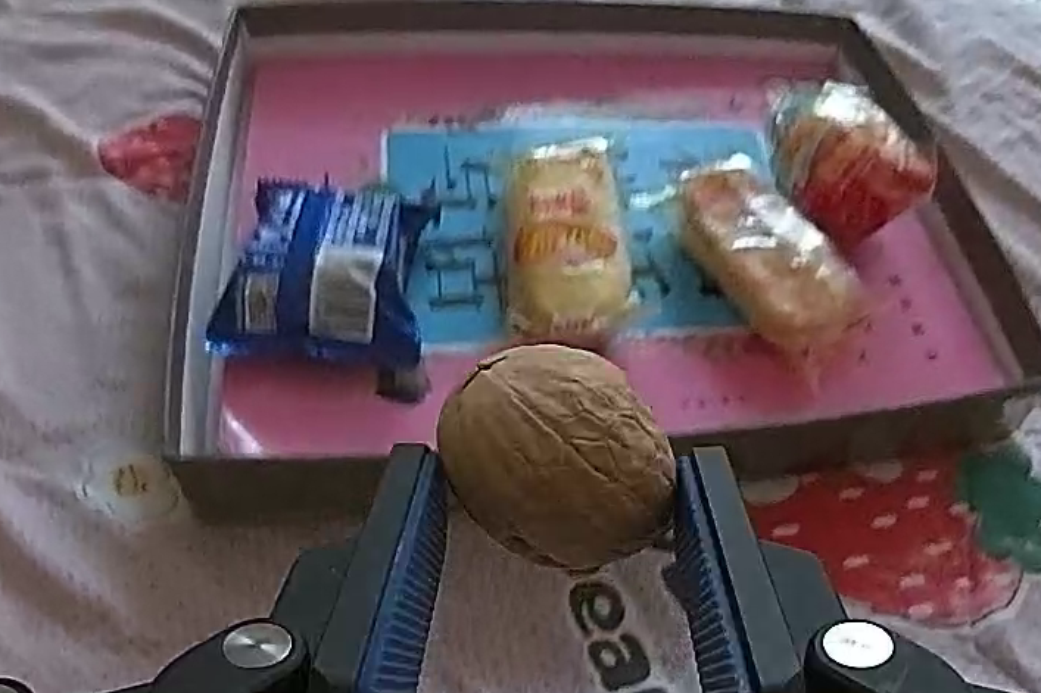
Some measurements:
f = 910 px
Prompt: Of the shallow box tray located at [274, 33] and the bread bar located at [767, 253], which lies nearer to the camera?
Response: The bread bar

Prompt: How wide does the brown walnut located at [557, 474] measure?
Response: 2.8 centimetres

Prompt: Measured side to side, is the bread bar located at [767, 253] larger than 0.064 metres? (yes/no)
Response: No

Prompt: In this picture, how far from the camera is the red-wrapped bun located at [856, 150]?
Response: 34.1 centimetres

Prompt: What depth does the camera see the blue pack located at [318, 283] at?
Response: 29.3 centimetres

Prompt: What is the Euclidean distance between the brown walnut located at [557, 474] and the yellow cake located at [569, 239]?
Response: 20.8 centimetres

